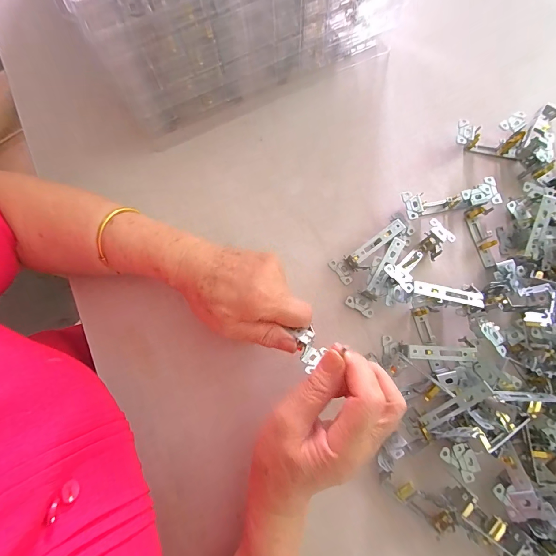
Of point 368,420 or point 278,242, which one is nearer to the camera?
point 368,420

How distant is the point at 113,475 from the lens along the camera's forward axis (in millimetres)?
217

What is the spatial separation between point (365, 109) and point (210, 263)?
0.294m

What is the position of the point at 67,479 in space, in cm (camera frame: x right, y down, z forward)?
(-13.4, 12.8, 19.4)

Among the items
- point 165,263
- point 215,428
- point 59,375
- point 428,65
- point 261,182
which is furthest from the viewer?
point 428,65

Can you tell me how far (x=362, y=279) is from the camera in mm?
342

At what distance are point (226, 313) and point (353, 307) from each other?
148mm

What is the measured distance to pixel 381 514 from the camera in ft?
0.952

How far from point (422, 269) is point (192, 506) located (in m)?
0.340

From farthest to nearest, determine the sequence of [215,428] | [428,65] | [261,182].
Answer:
[428,65] → [261,182] → [215,428]

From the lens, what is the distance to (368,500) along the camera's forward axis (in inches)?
11.56

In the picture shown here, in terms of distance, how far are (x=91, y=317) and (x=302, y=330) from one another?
24.3 centimetres

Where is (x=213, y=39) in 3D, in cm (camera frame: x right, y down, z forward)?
(-6.2, -22.8, 29.2)

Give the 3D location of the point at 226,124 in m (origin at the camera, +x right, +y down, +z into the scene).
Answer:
(-0.067, -0.197, 0.392)

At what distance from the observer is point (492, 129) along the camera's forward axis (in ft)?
1.249

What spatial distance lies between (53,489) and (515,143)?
539 millimetres

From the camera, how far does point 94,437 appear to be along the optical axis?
0.218 meters

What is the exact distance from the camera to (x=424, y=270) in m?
0.341

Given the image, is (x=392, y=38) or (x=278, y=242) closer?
(x=278, y=242)

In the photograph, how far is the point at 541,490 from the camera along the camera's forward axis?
0.270 metres

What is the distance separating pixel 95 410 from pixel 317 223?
0.917ft

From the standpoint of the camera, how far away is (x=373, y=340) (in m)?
0.329

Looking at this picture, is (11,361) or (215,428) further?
(215,428)
